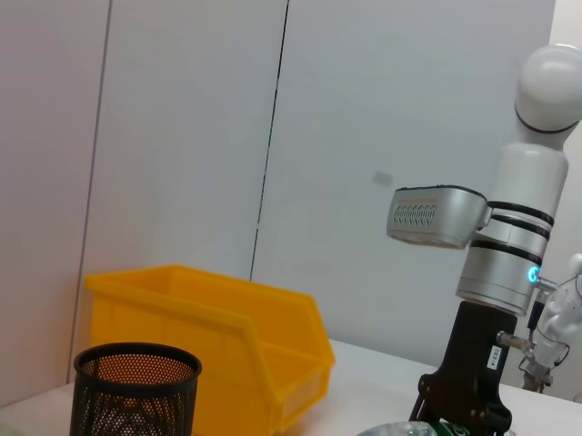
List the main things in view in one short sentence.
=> In view are a yellow plastic bin, a black mesh holder, a white and black robot arm, part of another device at the right edge, and a white table.
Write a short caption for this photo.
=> A robot arm stands on a white surface alongside two containers, in front of pale panels.
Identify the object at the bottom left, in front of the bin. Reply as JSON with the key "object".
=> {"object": "black mesh pen holder"}
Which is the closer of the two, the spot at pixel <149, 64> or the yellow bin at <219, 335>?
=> yellow bin at <219, 335>
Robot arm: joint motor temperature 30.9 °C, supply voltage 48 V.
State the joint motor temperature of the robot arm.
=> 30.9 °C
